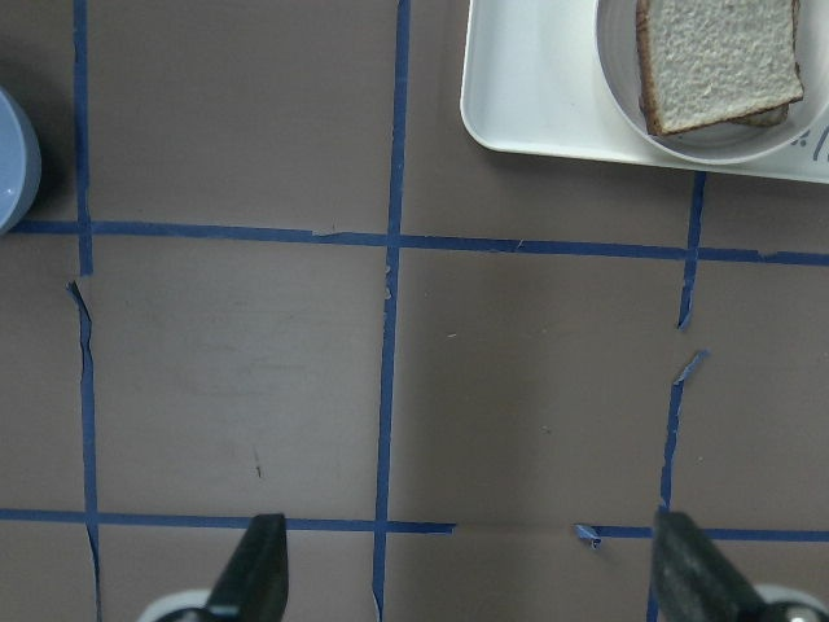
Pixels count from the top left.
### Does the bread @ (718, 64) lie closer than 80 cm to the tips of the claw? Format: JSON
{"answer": true}

